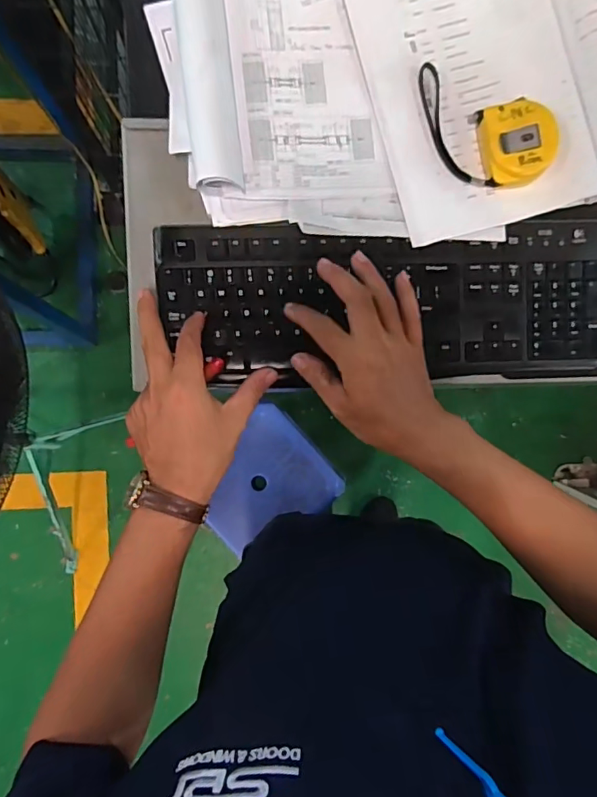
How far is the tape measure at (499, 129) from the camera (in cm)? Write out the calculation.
Edges: (420, 95), (559, 147)
True size ≈ 13.9 cm
Size in pixels = sqrt((559 - 420)^2 + (147 - 95)^2) = 148 px
Focal length ≈ 500 px
Depth = focal length * true size / size in pixels = 500 * 13.9 / 148 = 47.0 cm
